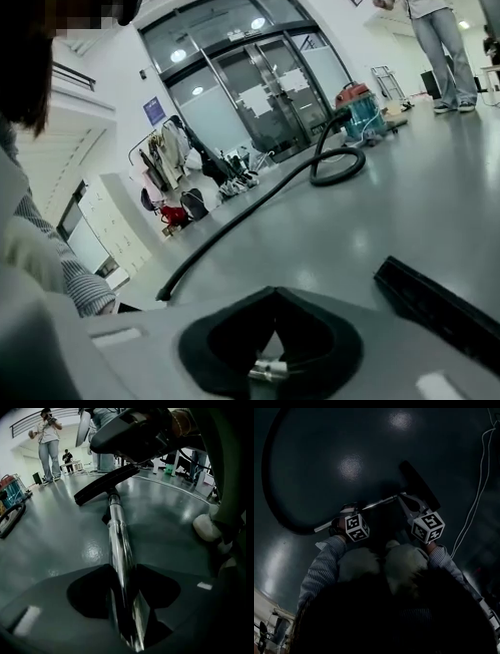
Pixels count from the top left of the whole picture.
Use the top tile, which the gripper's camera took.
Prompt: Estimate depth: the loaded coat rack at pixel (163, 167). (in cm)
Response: About 193.7 cm from the camera.

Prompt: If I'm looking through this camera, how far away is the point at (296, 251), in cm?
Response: The camera is 36.6 cm from the point at (296, 251).

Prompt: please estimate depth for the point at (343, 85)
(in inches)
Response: I'd estimate 93.8 in.

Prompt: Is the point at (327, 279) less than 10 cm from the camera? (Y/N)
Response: N

